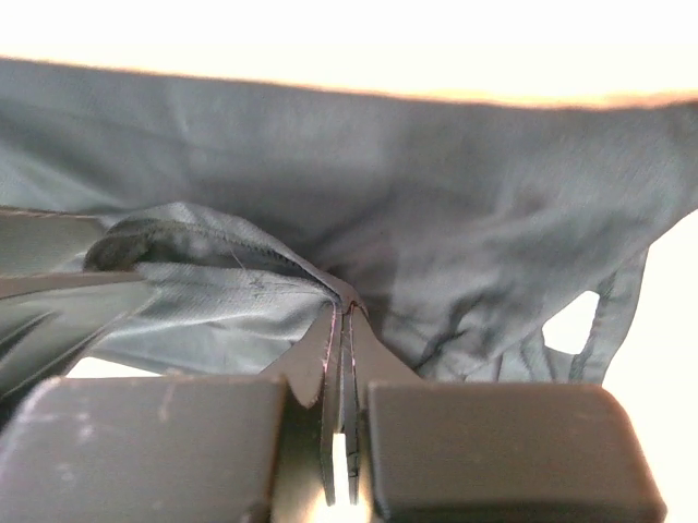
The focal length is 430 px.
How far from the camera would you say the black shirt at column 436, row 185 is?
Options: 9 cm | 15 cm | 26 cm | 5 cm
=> 15 cm
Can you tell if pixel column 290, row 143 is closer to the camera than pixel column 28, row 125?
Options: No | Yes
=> Yes
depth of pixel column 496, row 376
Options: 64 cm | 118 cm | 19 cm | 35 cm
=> 19 cm
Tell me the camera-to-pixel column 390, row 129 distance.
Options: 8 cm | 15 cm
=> 15 cm
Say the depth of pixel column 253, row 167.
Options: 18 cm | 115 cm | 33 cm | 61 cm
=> 18 cm
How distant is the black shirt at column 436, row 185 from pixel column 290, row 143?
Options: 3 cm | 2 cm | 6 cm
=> 6 cm
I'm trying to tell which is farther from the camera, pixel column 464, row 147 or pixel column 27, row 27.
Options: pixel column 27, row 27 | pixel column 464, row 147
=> pixel column 27, row 27
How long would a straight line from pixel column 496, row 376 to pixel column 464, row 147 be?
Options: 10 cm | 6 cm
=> 10 cm
